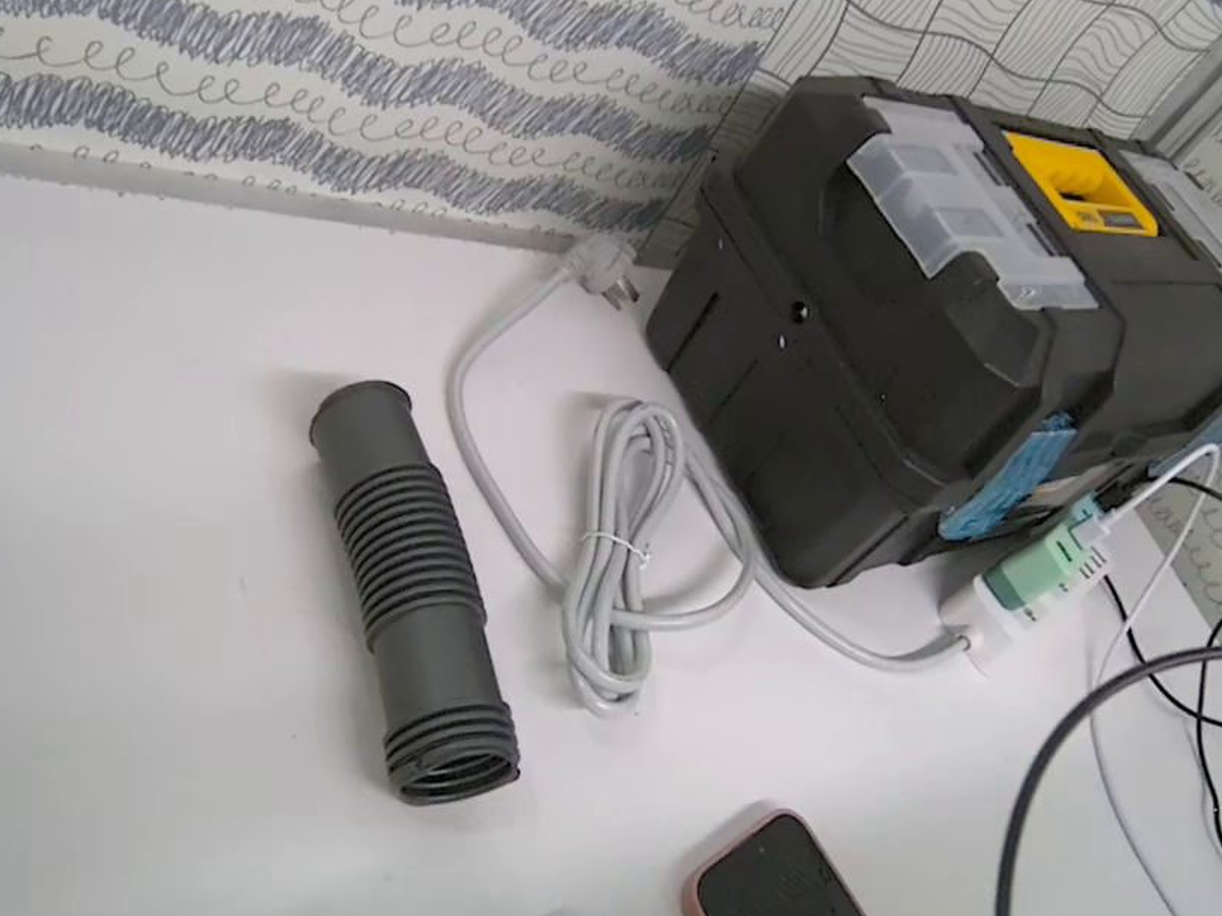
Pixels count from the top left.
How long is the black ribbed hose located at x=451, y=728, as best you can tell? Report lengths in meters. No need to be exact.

It's about 0.17m long.

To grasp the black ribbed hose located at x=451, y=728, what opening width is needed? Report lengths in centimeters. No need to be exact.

Somewhere near 4cm.

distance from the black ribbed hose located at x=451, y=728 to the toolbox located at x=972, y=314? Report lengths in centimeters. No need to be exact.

Approximately 27cm.

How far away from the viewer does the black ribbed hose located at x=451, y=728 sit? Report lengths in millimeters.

Close to 360mm.

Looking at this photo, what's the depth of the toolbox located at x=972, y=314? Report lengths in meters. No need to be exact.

It's 0.45m away.

